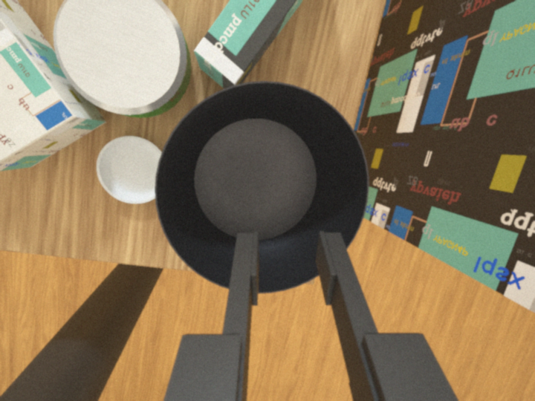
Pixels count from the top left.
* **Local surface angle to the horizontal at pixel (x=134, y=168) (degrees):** 0
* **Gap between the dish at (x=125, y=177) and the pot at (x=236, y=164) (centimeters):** 1.4
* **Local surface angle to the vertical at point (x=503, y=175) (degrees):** 0
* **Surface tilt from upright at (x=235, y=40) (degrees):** 90
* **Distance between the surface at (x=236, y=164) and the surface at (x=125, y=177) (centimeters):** 9.6
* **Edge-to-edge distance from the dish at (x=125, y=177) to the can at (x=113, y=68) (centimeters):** 1.5
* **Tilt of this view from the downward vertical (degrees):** 15
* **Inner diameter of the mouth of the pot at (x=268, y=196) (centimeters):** 14.5
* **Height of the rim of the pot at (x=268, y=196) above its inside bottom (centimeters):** 6.5
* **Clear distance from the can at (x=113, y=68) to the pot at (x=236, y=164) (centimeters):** 2.4
